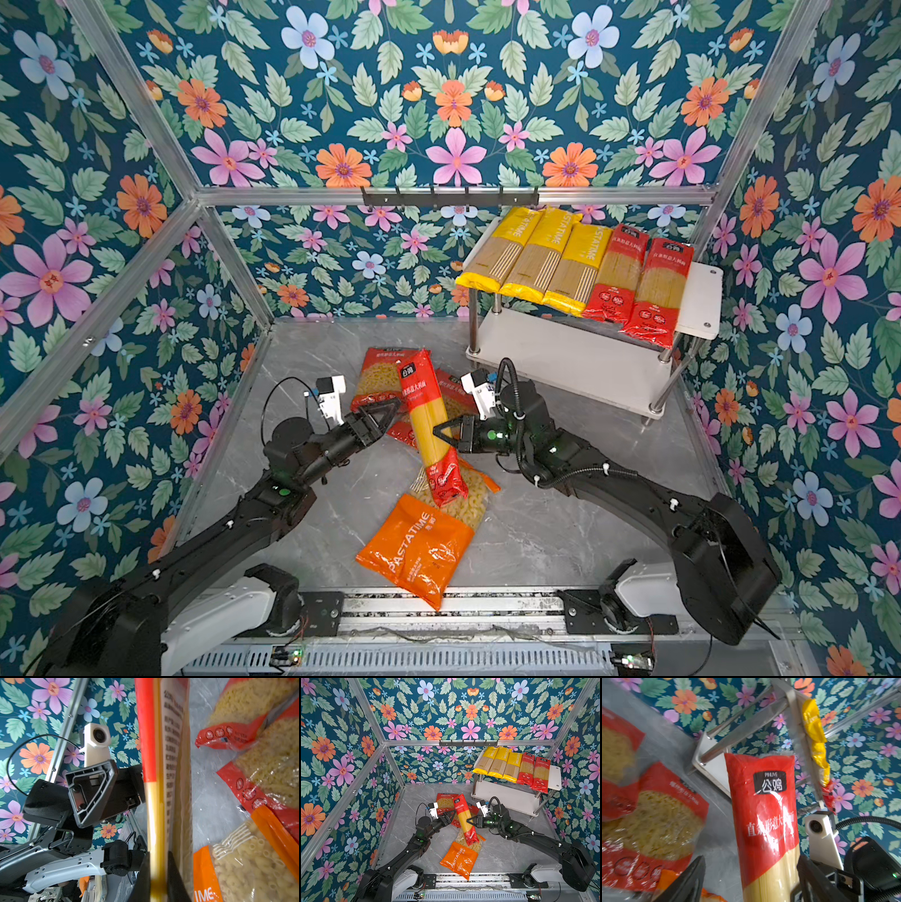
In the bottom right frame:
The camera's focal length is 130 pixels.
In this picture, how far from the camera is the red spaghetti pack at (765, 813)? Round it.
Roughly 0.12 meters.
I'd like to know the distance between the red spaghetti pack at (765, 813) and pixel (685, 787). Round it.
0.25 meters
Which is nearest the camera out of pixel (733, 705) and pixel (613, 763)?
Pixel (613, 763) is in front.
